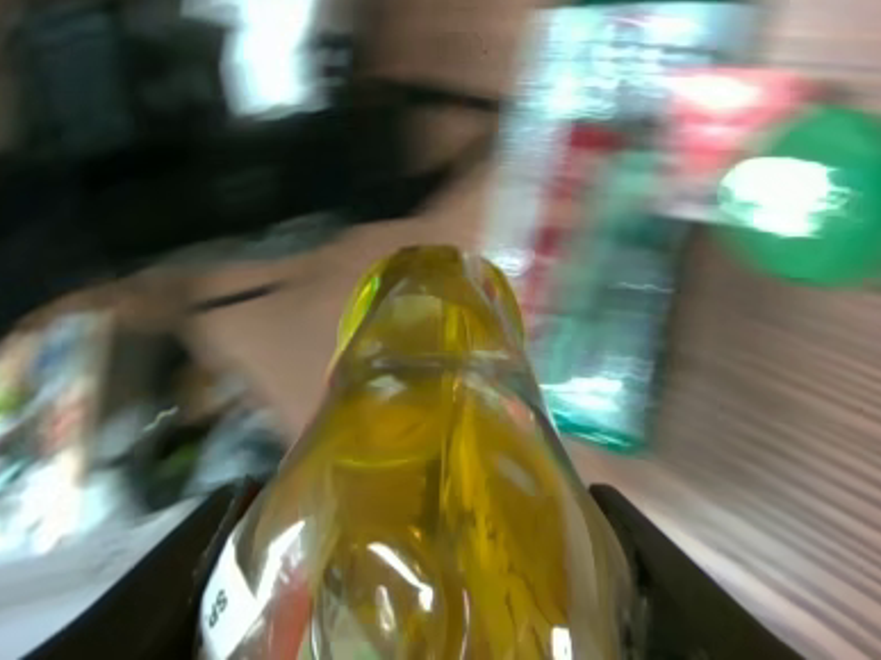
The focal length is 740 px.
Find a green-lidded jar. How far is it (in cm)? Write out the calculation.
Position in the image: (852, 203)
Edge pixels: (858, 286), (864, 111)
Apparent size = √((864 − 858)² + (286 − 111)²) = 175 px
True size ≈ 6.0 cm
Distance = focal length × true size ÷ apparent size = 740 × 6.0 ÷ 175 = 25.4 cm
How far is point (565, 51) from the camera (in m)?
0.462
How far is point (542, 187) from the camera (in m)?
0.470
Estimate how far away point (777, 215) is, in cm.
25.6
